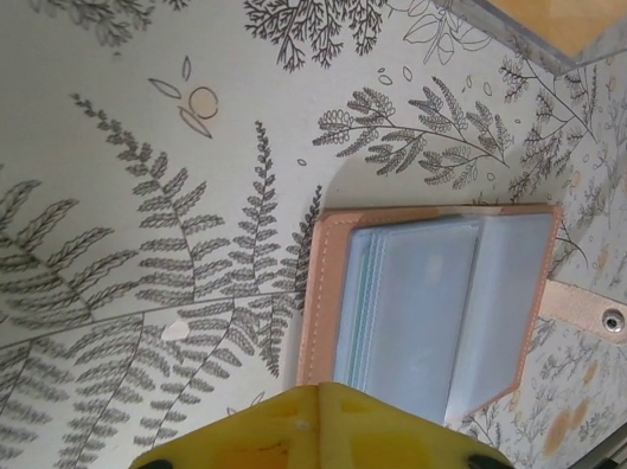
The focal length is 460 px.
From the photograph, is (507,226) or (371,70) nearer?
(371,70)

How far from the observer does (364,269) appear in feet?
0.482

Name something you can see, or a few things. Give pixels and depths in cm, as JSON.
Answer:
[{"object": "table", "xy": [48, 133], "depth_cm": 9.1}, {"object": "card holder", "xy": [437, 308], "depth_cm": 17.4}]

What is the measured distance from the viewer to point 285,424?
0.074m

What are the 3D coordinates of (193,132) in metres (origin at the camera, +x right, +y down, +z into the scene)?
(-0.028, -0.024, 0.110)

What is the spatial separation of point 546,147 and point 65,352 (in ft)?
0.711

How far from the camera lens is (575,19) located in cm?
17.2

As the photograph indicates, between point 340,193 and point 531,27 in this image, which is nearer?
point 340,193

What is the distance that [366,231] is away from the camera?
14.4 cm

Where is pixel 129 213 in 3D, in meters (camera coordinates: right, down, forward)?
(-0.042, -0.005, 0.105)

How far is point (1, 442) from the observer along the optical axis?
0.326 feet

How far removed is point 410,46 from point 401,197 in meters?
0.049

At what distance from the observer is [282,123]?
0.125 m

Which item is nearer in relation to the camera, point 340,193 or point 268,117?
point 268,117

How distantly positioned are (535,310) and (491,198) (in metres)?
0.081

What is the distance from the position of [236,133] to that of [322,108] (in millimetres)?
29

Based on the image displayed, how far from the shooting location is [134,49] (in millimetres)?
97

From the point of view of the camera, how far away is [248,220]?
12.5 cm
